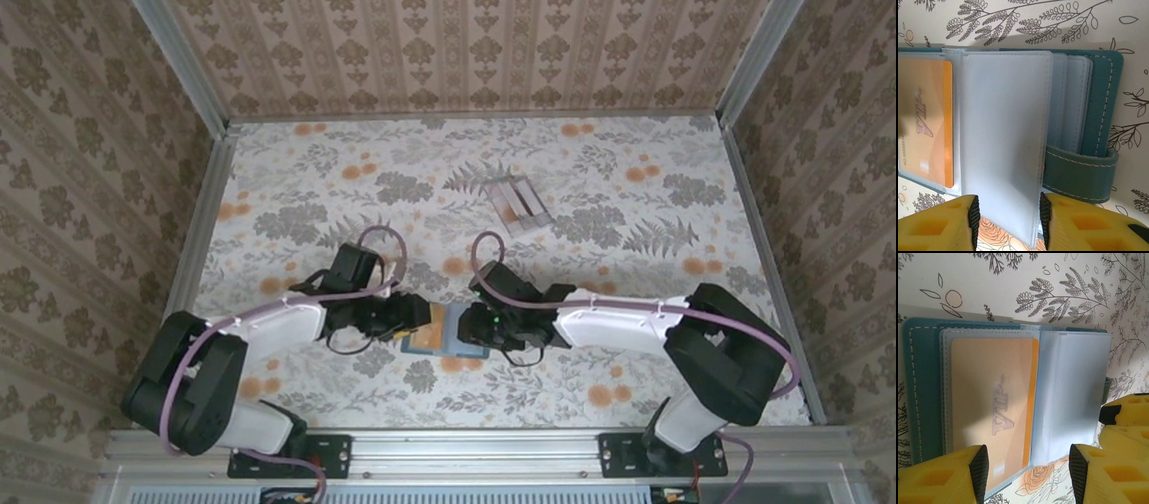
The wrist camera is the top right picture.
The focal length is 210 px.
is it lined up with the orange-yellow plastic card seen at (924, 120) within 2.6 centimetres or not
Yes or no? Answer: no
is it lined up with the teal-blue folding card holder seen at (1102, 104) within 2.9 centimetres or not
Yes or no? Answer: no
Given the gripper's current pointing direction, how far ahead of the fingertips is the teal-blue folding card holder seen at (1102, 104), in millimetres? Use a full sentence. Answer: The forward offset of the teal-blue folding card holder seen at (1102, 104) from the gripper's fingertips along the tool axis is 12 millimetres.
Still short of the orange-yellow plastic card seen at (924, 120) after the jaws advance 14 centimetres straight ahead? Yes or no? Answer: no
